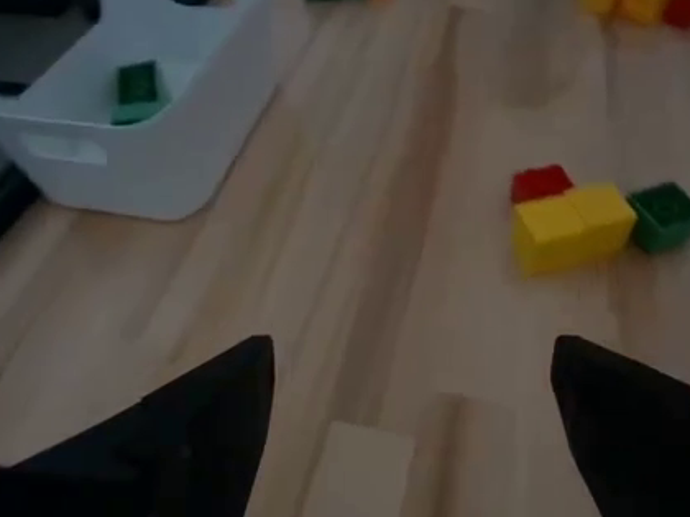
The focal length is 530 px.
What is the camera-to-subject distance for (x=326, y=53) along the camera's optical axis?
0.478 metres

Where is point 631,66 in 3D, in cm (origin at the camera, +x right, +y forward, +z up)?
(23.3, 42.2, 15.6)

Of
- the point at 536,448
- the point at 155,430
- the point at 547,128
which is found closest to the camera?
the point at 155,430

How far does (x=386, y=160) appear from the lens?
0.377 meters

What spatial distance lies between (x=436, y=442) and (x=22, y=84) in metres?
2.471

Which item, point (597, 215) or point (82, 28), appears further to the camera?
point (82, 28)

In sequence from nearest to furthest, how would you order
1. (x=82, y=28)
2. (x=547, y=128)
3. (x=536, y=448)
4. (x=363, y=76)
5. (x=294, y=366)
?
1. (x=536, y=448)
2. (x=294, y=366)
3. (x=547, y=128)
4. (x=363, y=76)
5. (x=82, y=28)

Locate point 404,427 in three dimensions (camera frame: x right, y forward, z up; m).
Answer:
(0.029, 0.252, -0.081)

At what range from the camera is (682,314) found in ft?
0.899

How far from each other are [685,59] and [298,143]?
0.323m

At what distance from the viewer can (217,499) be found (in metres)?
0.078

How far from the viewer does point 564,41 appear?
454 mm

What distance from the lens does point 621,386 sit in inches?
3.15

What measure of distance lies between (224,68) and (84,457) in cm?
32.4

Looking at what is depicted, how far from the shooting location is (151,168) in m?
0.319

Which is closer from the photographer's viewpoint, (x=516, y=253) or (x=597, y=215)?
(x=597, y=215)

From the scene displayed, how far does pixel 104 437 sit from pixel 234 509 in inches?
1.11

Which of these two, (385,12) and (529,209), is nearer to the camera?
(529,209)

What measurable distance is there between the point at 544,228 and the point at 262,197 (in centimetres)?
18.5

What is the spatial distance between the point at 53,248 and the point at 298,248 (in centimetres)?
16.2

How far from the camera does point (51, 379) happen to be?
29.1 cm

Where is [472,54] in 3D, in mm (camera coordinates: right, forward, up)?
(110, 454, 175)

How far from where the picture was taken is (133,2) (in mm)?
435
